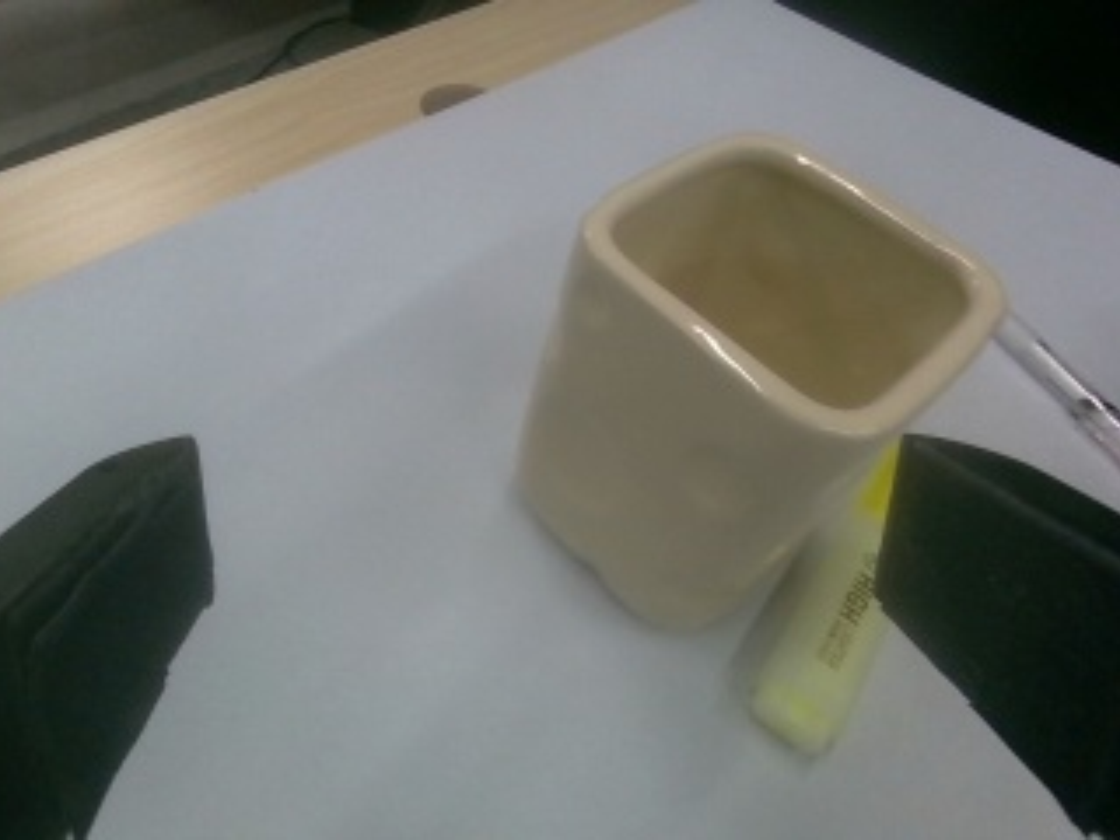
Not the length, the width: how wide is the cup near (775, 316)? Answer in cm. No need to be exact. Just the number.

8

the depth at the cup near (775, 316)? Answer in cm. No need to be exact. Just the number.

23

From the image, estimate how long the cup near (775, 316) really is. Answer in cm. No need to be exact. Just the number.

12

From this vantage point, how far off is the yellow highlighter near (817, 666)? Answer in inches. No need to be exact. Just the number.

8

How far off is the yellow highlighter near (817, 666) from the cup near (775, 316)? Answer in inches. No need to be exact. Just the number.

4

